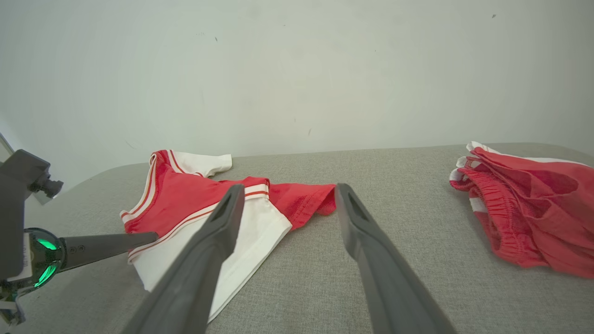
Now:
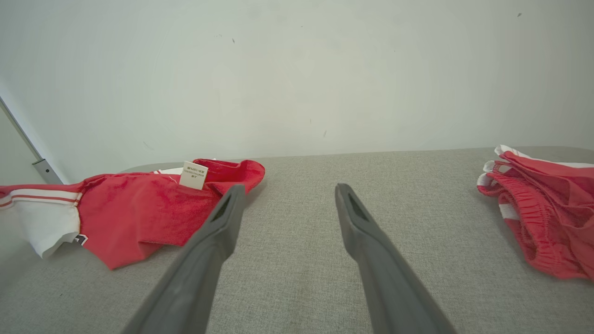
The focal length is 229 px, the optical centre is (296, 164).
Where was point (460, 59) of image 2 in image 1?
[438, 59]
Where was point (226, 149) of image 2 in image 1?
[211, 148]
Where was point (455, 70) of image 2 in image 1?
[434, 70]
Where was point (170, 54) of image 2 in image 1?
[151, 52]
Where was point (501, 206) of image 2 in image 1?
[471, 199]
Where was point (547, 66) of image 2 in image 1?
[520, 65]
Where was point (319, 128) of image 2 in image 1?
[303, 126]
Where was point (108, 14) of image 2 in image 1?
[87, 10]
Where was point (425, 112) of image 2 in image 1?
[406, 110]
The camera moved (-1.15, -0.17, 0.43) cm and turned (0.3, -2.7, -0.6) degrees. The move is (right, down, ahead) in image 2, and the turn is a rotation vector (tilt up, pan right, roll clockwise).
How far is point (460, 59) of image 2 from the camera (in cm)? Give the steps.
In image 1: (438, 59)
Lens distortion: small
Corrected for the turn = (438, 59) rotated by (-0.3, 2.7, 0.6) degrees = (454, 59)
Parallax in x = 454 - 460 = -6 px, too small to triangulate
Estimated depth ≈ 43.5 cm
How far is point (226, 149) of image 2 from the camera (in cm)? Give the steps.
In image 1: (211, 148)
Lens distortion: small
Corrected for the turn = (211, 148) rotated by (-0.3, 2.7, 0.6) degrees = (223, 149)
Parallax in x = 223 - 226 = -3 px, too small to triangulate
Estimated depth ≈ 65.6 cm
